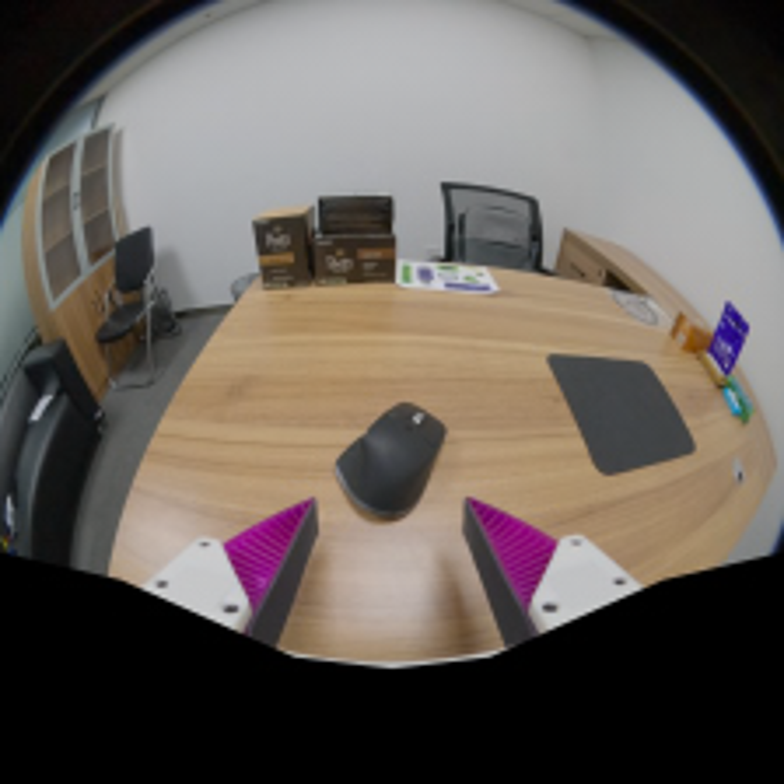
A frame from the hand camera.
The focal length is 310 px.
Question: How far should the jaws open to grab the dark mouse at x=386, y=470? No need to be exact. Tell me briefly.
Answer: For the dark mouse at x=386, y=470, the width is 61 mm.

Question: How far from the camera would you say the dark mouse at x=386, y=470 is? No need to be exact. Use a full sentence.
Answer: From the look of it, the dark mouse at x=386, y=470 is 237 mm from the camera.

